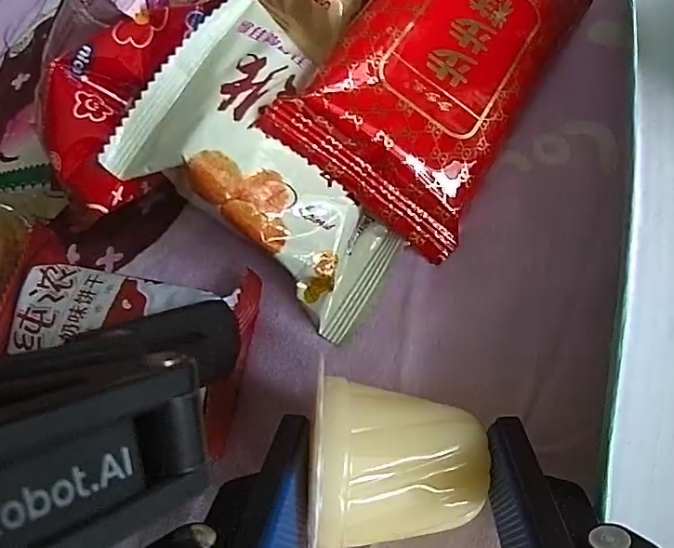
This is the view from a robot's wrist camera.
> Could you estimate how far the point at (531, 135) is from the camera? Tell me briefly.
I'd estimate 157 millimetres.
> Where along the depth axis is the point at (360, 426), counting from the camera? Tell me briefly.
Roughly 105 millimetres.
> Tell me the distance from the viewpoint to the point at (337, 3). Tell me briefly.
The depth is 160 millimetres.
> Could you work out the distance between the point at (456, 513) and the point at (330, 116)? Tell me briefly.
That's roughly 97 millimetres.
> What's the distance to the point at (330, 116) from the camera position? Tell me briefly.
Depth: 139 millimetres.
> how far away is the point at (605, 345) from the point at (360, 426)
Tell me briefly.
67 millimetres
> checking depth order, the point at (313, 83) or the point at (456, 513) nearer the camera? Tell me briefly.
The point at (456, 513) is nearer the lens.
